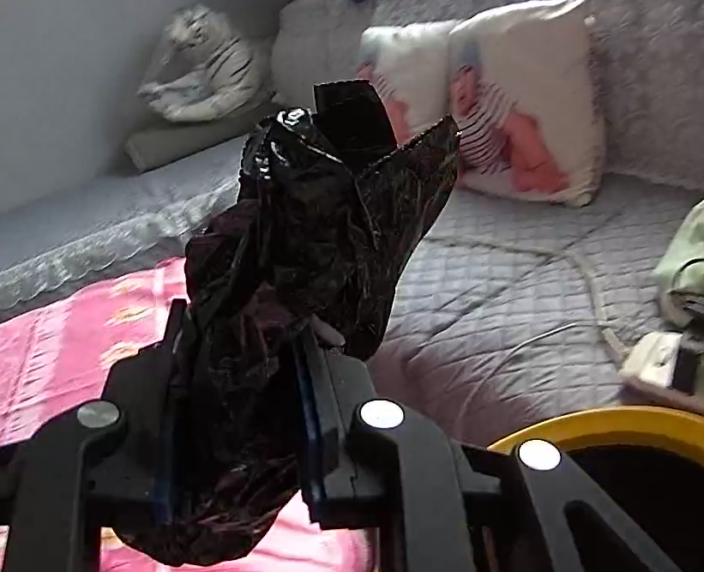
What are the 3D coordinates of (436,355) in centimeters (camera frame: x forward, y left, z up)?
(65.2, -10.7, -8.8)

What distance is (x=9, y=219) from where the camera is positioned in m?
1.891

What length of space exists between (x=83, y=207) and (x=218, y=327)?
6.328ft

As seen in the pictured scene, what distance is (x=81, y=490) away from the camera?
64mm

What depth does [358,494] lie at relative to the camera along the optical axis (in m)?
0.076

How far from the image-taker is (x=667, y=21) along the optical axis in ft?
2.395

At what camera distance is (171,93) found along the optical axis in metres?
2.010

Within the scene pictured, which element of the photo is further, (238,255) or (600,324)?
(600,324)

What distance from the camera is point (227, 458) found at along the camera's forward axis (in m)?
0.101

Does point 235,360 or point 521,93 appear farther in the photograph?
point 521,93

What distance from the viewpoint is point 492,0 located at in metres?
1.090

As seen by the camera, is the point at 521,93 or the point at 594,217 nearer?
the point at 594,217

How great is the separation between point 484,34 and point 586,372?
2.409 feet

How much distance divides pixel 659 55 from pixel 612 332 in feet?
1.788

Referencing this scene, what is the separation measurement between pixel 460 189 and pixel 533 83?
10.77 inches

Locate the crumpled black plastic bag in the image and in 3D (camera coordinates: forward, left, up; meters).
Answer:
(309, 239), at (0.114, 0.009, 0.010)

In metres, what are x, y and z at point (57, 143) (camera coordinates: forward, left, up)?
(2.055, 1.324, 0.617)

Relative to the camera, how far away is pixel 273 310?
0.358 feet
